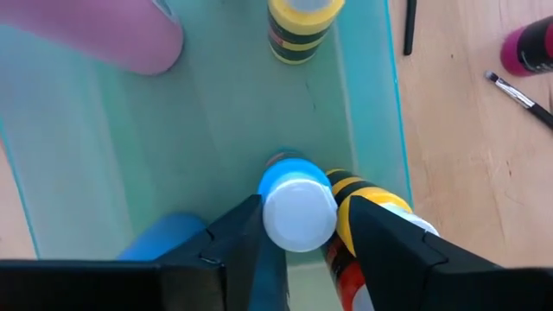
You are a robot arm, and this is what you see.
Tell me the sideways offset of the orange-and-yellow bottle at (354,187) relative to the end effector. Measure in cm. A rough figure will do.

Right by 3 cm.

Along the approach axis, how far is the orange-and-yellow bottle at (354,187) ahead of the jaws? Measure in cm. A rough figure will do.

3 cm.

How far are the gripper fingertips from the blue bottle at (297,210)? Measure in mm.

13 mm.

